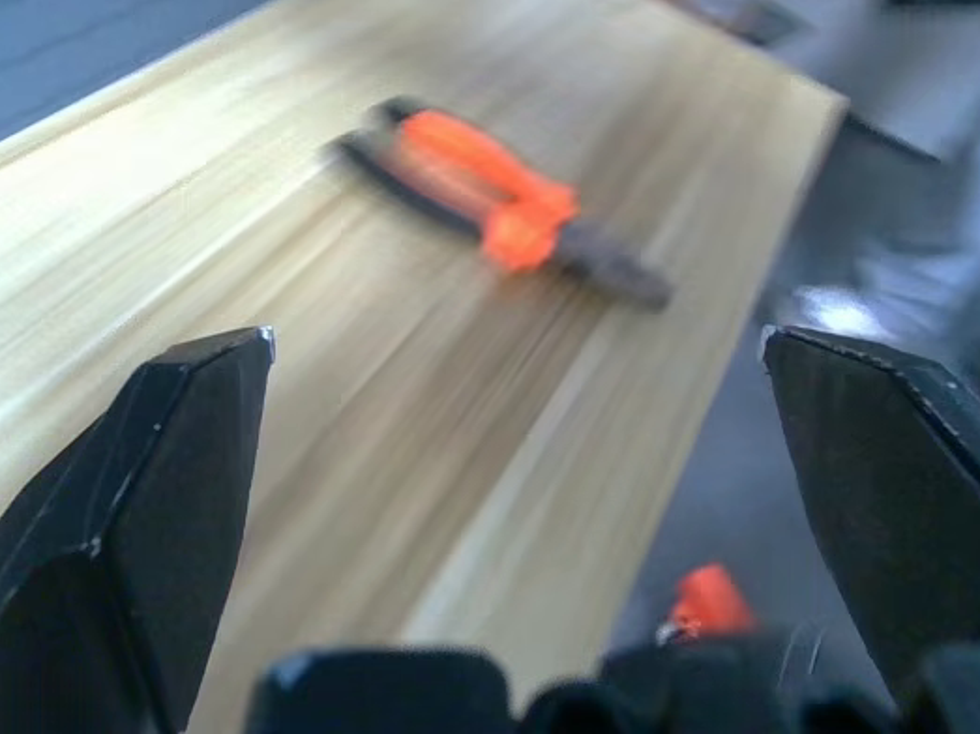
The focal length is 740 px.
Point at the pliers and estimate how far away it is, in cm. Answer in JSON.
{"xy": [420, 152], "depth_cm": 34.4}
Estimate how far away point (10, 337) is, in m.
0.244
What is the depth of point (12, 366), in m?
0.239
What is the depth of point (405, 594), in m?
0.224
